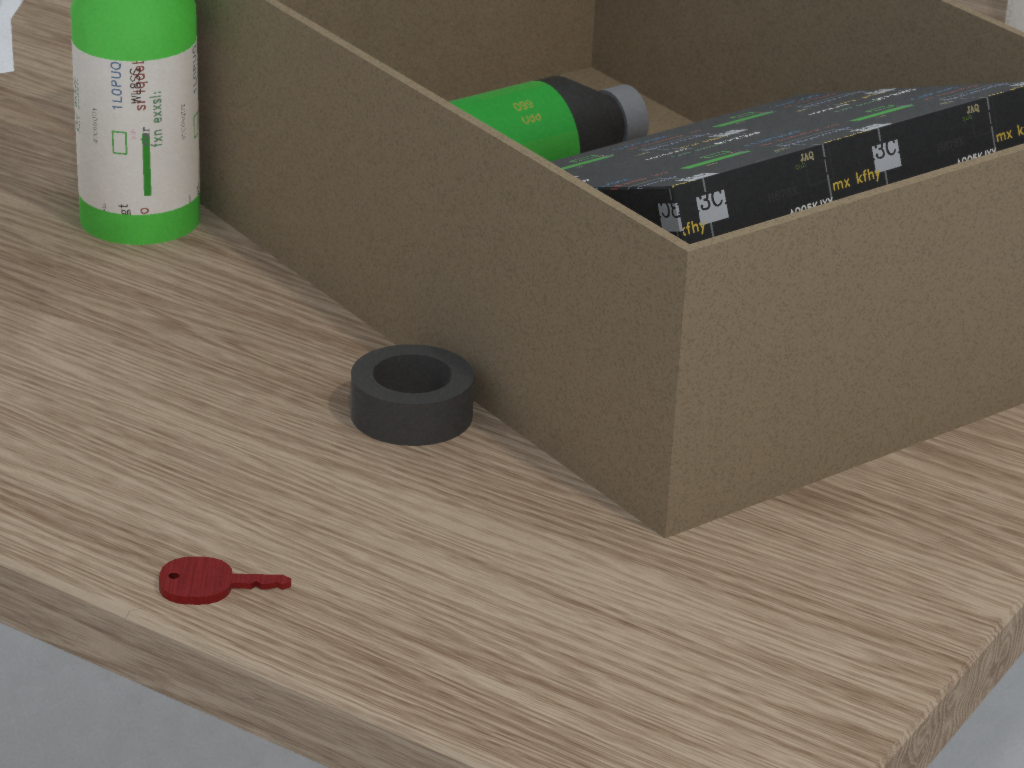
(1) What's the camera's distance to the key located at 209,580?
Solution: 94.0 cm
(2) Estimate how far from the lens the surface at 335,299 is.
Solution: 114.0 cm
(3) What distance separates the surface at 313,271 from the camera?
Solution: 115.0 cm
